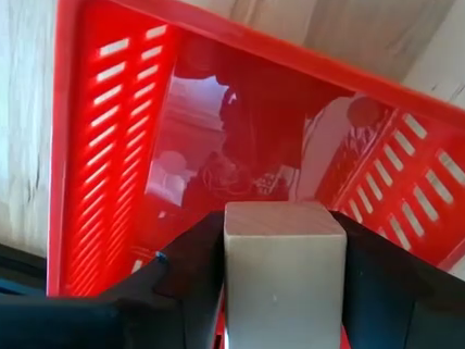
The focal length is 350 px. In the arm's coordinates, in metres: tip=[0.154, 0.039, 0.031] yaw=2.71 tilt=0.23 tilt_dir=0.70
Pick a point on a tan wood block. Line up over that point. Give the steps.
Tan wood block: pixel (285, 269)
Where the gripper would land: (279, 229)
Error right in the image ≈ 0.002 m
Error up in the image ≈ 0.010 m, after correcting for the viewing angle (in raw pixels, the point is below the landing spot)
Image right, in the arm's axes = (cos(yaw), sin(yaw)) = (cos(2.71), sin(2.71)) = (-0.908, 0.418)
Image up, in the arm's axes = (-sin(yaw), cos(yaw)) = (-0.418, -0.908)
Move = error right * image right + error up * image up = 0.002 * (-0.908, 0.418) + 0.010 * (-0.418, -0.908) = (-0.006, -0.008) m
Goal = tip + move = (0.154, 0.039) + (-0.006, -0.008) = (0.148, 0.031) m
Length of the move = sqrt((-0.006)^2 + (-0.008)^2) = 0.010 m
Lined up before moving (within 0.02 m)? 0.010 < 0.02, so yes
